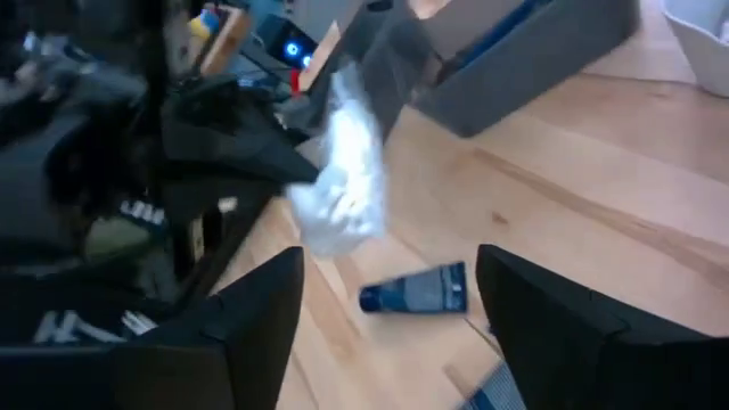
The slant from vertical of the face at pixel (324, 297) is 90 deg.
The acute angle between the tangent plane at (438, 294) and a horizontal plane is 14 deg.
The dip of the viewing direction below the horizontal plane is 39 deg.
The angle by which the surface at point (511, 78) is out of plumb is 6 deg.
